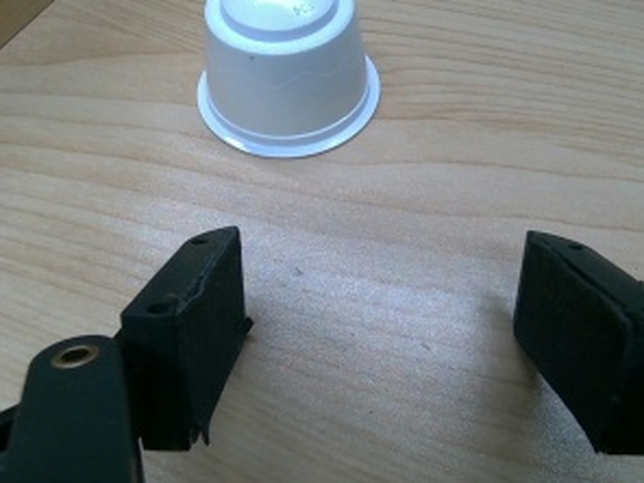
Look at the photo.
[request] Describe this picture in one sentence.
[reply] Two black gripper fingers are held open over a light wood-grain surface, with a small white cup-shaped pod upside down beyond them.
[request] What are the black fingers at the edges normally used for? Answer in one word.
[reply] Gripping
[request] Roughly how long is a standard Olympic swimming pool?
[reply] 50 metres
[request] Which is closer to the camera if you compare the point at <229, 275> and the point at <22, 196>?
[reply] The point at <229, 275>
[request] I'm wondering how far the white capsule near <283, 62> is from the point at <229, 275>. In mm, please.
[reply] 59 millimeters
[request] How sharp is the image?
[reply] It is a little soft and grainy, but the main shapes are clear.
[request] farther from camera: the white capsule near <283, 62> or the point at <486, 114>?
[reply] The point at <486, 114>
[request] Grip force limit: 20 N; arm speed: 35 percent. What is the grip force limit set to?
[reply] 20 N
